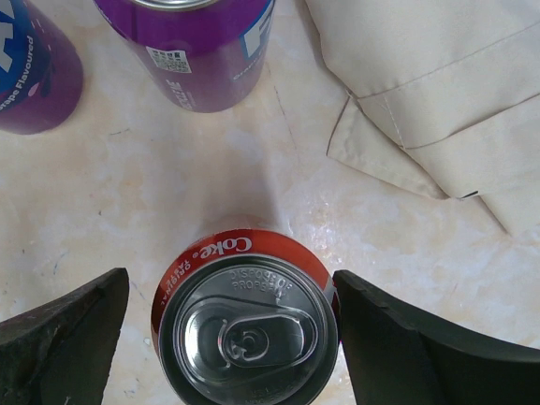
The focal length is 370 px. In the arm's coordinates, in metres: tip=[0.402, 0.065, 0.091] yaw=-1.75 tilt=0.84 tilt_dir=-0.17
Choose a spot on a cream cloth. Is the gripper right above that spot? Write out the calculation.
Cream cloth: pixel (439, 74)
Going straight down, the gripper lands at: (231, 277)
Gap right in the image ≈ 0.101 m
Gap up in the image ≈ 0.094 m
Image right, in the arm's axes = (cos(yaw), sin(yaw)) = (cos(-1.75), sin(-1.75)) = (-0.178, -0.984)
Image up, in the arm's axes = (-sin(yaw), cos(yaw)) = (0.984, -0.178)
Move = gap right × image right + gap up × image up = 0.101 × (-0.178, -0.984) + 0.094 × (0.984, -0.178) = (0.075, -0.116) m
Goal = tip + move = (0.402, 0.065) + (0.075, -0.116) = (0.477, -0.051) m
Length of the move = √(0.075² + (-0.116)²) = 0.138 m
Lined up (within 0.02 m)? 0.138 ≥ 0.02, so no
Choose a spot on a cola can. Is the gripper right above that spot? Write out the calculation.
Cola can: pixel (245, 310)
Going straight down, the gripper lands at: (231, 277)
Gap right in the image ≈ 0.006 m
Gap up in the image ≈ -0.003 m
Image right, in the arm's axes = (cos(yaw), sin(yaw)) = (cos(-1.75), sin(-1.75)) = (-0.178, -0.984)
Image up, in the arm's axes = (-sin(yaw), cos(yaw)) = (0.984, -0.178)
Move = gap right × image right + gap up × image up = 0.006 × (-0.178, -0.984) + (-0.003) × (0.984, -0.178) = (-0.004, -0.005) m
Goal = tip + move = (0.402, 0.065) + (-0.004, -0.005) = (0.398, 0.060) m
Length of the move = √((-0.004)² + (-0.005)²) = 0.006 m
Lined up (within 0.02 m)? 0.006 < 0.02, so yes
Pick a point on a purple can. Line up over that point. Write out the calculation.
Purple can: pixel (199, 49)
Going straight down, the gripper lands at: (231, 277)
Gap right in the image ≈ -0.009 m
Gap up in the image ≈ 0.079 m
Image right, in the arm's axes = (cos(yaw), sin(yaw)) = (cos(-1.75), sin(-1.75)) = (-0.178, -0.984)
Image up, in the arm's axes = (-sin(yaw), cos(yaw)) = (0.984, -0.178)
Move = gap right × image right + gap up × image up = -0.009 × (-0.178, -0.984) + 0.079 × (0.984, -0.178) = (0.079, -0.005) m
Goal = tip + move = (0.402, 0.065) + (0.079, -0.005) = (0.481, 0.060) m
Length of the move = √(0.079² + (-0.005)²) = 0.079 m
Lined up to begin with (within 0.02 m)? 0.079 ≥ 0.02, so no
